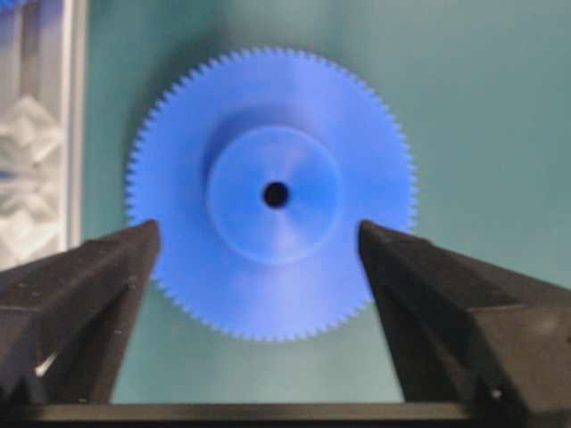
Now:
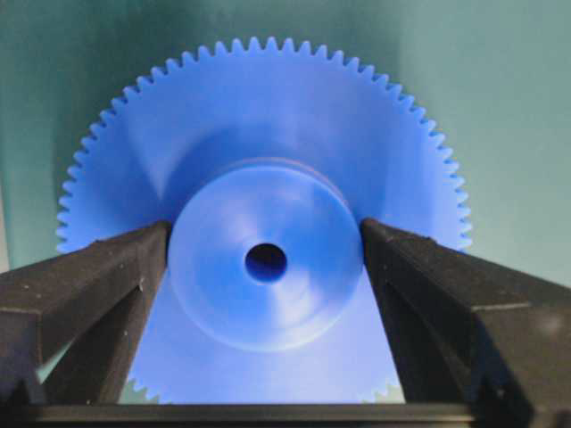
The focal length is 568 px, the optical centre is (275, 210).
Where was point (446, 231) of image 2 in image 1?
[399, 182]
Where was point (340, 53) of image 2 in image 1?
[324, 61]
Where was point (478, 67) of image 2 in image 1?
[418, 87]
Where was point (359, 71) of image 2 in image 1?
[337, 75]
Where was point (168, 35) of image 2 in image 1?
[208, 57]
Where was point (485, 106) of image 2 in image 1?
[425, 114]
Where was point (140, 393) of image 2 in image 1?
[171, 326]
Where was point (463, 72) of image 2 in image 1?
[408, 90]
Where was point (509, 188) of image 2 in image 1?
[447, 173]
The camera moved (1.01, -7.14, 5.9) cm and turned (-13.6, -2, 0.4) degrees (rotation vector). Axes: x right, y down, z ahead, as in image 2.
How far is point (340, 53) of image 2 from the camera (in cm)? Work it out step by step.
In image 1: (324, 61)
Lens distortion: small
With the camera's turn undone = (324, 61) rotated by (13.6, 2, -0.4) degrees = (348, -97)
Shift in y = -97 − 53 = -150 px
Pixels from centre = -97 − 210 = -307 px
Depth = (focal length × move down − pixels from centre × move ahead) / shift = (568 × (-7.14) − (-307) × 5.9) / (-150) = (-4055.52 − (-1811.3)) / (-150) = -2244.22 / (-150) = 15.0 cm
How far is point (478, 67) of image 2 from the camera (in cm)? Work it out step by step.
In image 1: (418, 87)
Lens distortion: small
With the camera's turn undone = (418, 87) rotated by (13.6, 2, -0.4) degrees = (451, -68)
Shift in y = -68 − 67 = -135 px
Pixels from centre = -68 − 210 = -278 px
Depth = (focal length × move down − pixels from centre × move ahead) / shift = (568 × (-7.14) − (-278) × 5.9) / (-135) = (-4055.52 − (-1640.2)) / (-135) = -2415.32 / (-135) = 17.9 cm
